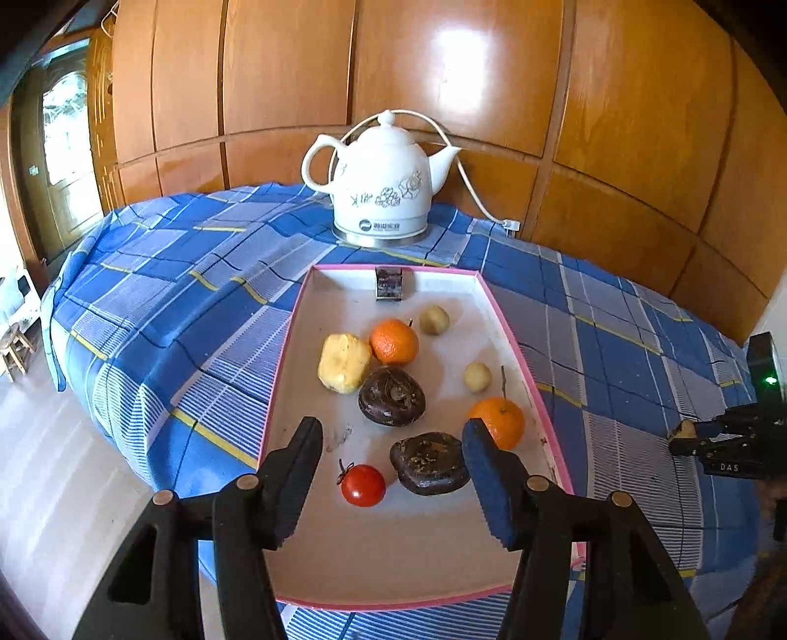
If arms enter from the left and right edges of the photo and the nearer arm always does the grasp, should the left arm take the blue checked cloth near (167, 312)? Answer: Yes
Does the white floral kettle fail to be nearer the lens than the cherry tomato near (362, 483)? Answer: Yes
